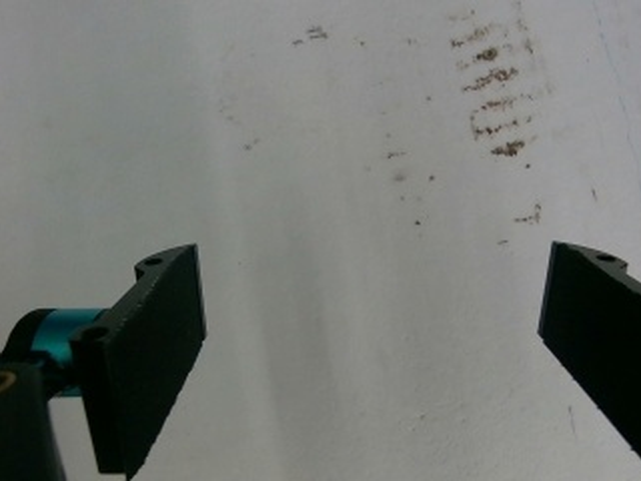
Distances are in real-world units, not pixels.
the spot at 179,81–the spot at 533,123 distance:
164 mm
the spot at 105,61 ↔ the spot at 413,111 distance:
138 mm
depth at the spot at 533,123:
203 mm
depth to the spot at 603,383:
84 mm
